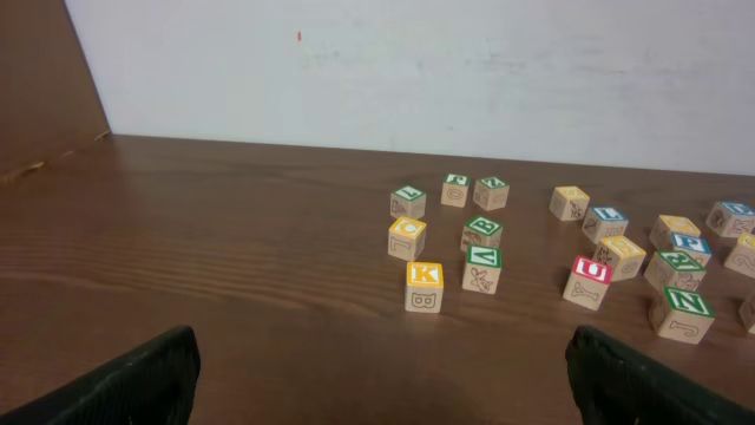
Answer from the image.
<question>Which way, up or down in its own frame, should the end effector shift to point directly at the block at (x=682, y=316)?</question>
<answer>You'd move down.</answer>
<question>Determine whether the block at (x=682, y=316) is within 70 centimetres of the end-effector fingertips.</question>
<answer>yes</answer>
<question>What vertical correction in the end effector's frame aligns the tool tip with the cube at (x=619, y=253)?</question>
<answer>It's 11.7 centimetres down.</answer>
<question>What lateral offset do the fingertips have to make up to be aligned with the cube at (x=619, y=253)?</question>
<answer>Estimate: 22.3 centimetres right.</answer>
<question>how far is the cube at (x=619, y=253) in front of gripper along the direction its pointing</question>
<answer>It's 23.1 centimetres.</answer>
